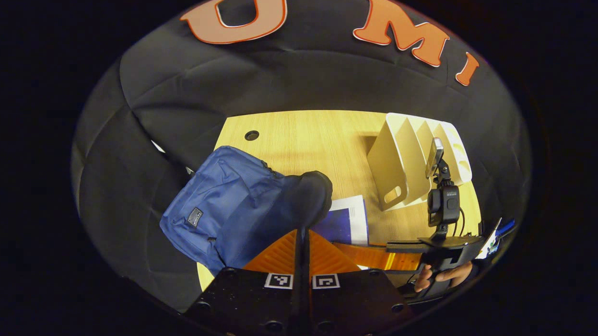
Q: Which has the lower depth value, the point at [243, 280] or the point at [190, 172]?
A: the point at [243, 280]
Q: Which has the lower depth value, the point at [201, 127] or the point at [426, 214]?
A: the point at [426, 214]
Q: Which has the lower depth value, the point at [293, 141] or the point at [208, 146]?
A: the point at [293, 141]
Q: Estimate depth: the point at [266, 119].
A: 0.643 m
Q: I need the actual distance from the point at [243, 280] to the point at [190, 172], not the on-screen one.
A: 0.850 m
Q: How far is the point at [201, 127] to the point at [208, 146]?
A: 0.142 m
